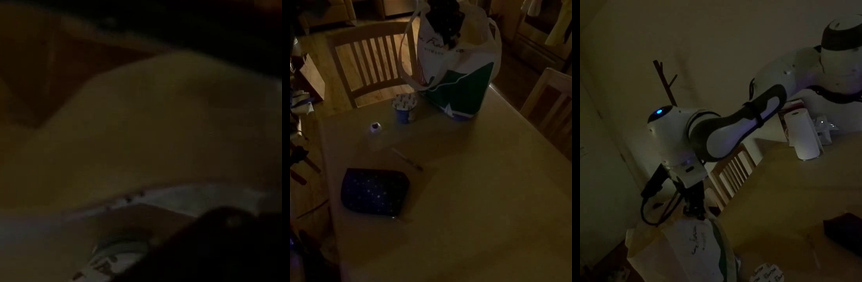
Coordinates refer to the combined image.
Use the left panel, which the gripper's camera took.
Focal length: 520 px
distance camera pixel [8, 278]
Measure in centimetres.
45.8 cm
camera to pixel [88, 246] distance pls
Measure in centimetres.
44.9 cm
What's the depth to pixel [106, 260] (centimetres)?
36.2 cm
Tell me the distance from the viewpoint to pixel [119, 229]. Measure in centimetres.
44.1 cm
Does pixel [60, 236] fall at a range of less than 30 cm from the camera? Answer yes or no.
no
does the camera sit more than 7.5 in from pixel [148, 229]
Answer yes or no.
yes
